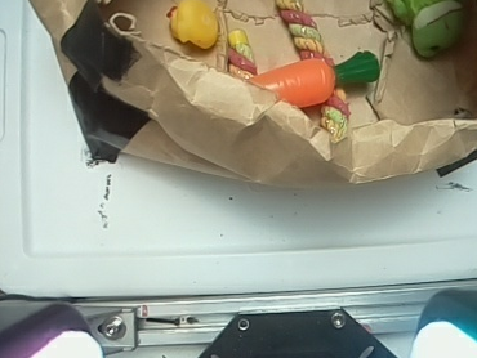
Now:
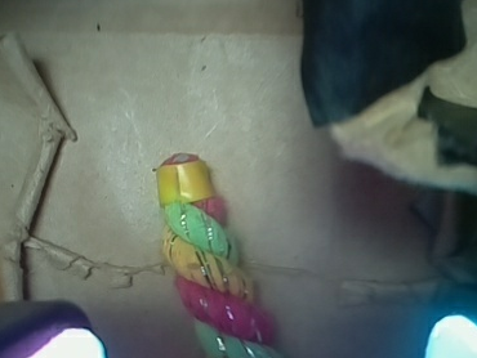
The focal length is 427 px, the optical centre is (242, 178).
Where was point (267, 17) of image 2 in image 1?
out of view
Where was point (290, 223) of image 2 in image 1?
out of view
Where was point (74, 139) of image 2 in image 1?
out of view
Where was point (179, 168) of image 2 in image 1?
out of view
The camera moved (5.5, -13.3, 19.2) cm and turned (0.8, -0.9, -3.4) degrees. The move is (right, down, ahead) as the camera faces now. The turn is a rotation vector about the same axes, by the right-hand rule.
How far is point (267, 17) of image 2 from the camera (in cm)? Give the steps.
Same point in image 1: out of view, so can't triangulate
Estimated depth ≈ 11.5 cm
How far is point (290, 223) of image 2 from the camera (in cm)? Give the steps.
Same point in image 1: out of view, so can't triangulate
Estimated depth ≈ 11.1 cm
